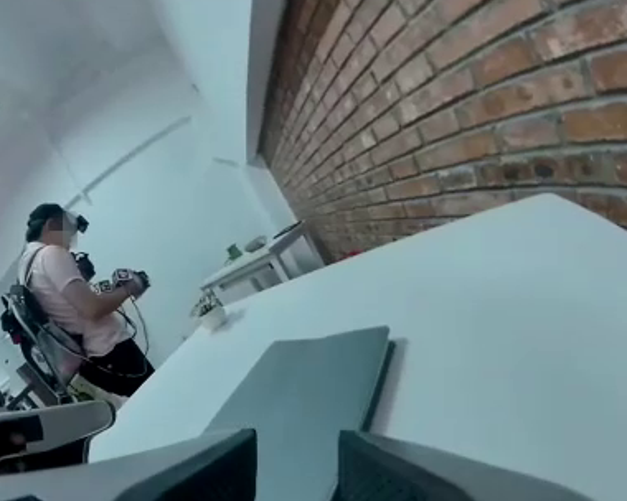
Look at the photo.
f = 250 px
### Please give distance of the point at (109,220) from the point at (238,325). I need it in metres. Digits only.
2.416

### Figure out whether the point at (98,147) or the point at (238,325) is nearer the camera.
point at (238,325)

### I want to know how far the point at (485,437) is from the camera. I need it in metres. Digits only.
0.092

